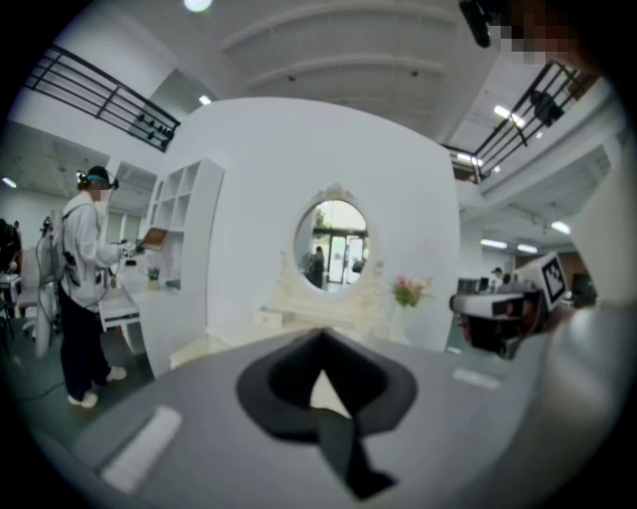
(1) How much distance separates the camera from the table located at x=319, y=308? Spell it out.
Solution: Eighty-six centimetres
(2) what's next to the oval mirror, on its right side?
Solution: there's a vase of pinkish flowers to the right of the mirror.
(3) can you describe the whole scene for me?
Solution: it's a fisheye view of a bright indoor space with white walls, a high ceiling and black railings along an upper level. a vanity with an ornate oval mirror stands against a white partition in the middle, and a person wearing headgear and a backpack-like rig is standing by some shelves on the left. there's a grey surface with a dark gripper-like piece up close at the bottom, and some robotic-looking equipment with a black and white marker on the right.
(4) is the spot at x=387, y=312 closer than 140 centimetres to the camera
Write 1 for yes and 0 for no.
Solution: 1
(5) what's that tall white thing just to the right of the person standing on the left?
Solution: it's a white shelving unit with open compartments.
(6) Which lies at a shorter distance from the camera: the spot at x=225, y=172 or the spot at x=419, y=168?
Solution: The spot at x=419, y=168
